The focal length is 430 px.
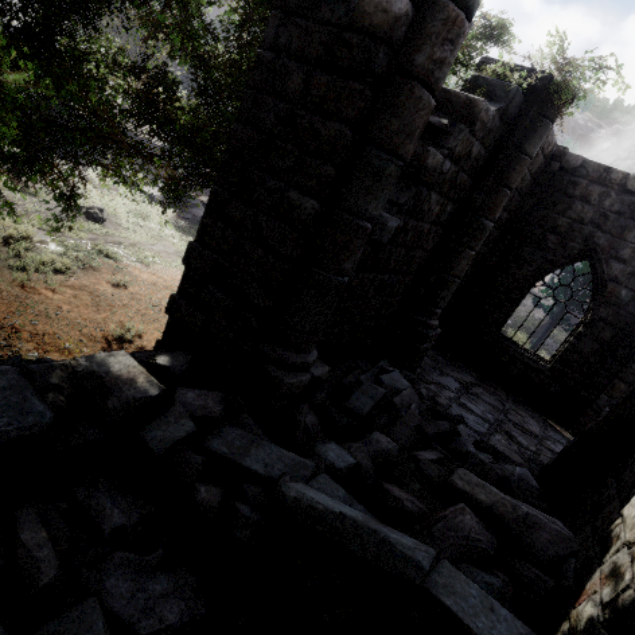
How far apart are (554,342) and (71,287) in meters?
35.6

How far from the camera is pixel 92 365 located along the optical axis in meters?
4.03

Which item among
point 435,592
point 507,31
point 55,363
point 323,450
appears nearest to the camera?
point 435,592

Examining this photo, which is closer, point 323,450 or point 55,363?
point 55,363

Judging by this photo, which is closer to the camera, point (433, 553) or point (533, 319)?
point (433, 553)

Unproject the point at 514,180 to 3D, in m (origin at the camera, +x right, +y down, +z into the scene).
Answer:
(3.62, -2.48, 8.75)

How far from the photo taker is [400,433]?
6139 mm

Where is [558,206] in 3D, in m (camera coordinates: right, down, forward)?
(6.27, -2.82, 12.38)

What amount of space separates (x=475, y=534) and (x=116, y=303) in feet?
26.0

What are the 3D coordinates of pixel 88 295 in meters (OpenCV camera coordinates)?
(-4.87, -0.44, 8.74)

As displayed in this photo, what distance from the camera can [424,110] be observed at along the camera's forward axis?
428 centimetres

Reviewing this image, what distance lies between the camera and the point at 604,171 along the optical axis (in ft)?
39.0

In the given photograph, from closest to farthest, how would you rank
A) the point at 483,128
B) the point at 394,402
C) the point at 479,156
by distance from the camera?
the point at 394,402
the point at 483,128
the point at 479,156

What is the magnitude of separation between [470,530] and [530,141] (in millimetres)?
7149

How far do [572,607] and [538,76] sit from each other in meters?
7.52

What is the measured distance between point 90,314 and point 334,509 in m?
7.05

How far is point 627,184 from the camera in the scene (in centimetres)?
1164

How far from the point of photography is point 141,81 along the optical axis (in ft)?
25.0

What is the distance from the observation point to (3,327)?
20.9ft

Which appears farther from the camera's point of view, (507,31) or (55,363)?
(507,31)

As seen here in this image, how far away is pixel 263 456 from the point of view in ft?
12.8

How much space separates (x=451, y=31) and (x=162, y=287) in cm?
886

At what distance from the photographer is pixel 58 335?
6.91 meters
